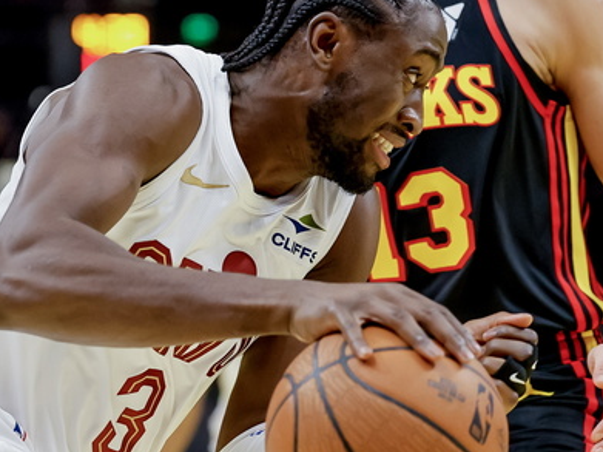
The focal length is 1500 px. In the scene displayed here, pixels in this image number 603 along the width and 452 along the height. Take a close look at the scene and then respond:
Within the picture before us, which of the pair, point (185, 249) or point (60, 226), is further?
point (185, 249)

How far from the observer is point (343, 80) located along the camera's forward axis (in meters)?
2.77

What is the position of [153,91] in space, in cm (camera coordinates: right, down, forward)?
(-26, -24, 264)

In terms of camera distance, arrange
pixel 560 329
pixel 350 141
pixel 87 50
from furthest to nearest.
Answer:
pixel 87 50 → pixel 560 329 → pixel 350 141

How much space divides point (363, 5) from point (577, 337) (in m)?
1.16

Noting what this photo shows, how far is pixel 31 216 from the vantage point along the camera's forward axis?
240 centimetres

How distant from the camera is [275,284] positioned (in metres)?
2.41

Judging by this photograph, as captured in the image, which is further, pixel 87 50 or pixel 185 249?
pixel 87 50

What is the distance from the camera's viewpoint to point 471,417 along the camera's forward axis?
2460 mm

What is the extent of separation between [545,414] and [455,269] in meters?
0.40

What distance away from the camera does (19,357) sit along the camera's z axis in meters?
2.70

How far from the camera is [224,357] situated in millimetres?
2960

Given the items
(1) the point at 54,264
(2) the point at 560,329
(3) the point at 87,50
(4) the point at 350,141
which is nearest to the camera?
(1) the point at 54,264

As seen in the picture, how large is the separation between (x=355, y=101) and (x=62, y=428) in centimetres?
80

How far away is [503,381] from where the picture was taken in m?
2.81

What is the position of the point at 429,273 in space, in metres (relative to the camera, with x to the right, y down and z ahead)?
(0.31, 0.11, 3.61)

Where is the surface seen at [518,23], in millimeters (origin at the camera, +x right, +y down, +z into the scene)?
(534, -496, 3667)

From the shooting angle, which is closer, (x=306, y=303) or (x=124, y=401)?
(x=306, y=303)

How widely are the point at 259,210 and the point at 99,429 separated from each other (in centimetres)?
51

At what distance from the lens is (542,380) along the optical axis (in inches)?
137

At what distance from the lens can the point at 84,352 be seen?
274 centimetres

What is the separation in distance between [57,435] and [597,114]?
61.5 inches

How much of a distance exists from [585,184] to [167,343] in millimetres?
1695
